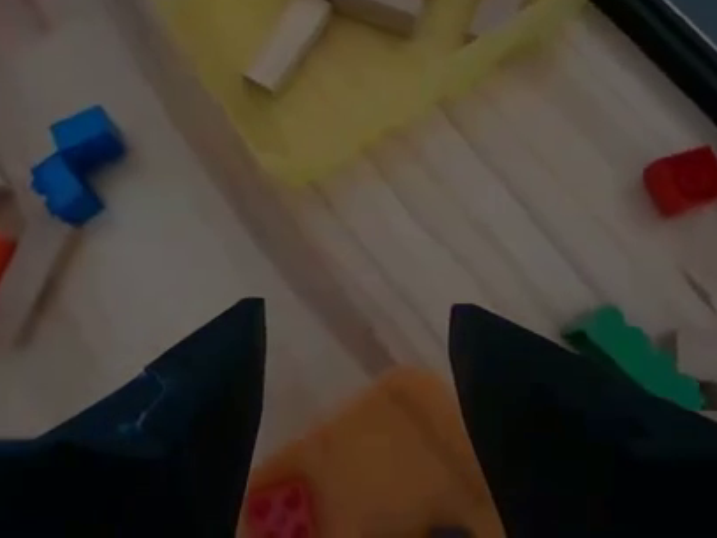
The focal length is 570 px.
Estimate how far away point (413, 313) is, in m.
0.328
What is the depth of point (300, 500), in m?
0.297
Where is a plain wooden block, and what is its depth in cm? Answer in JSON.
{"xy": [302, 20], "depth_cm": 36.6}
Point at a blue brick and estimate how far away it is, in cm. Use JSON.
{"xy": [87, 134], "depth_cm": 33.2}
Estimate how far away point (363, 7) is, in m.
0.366
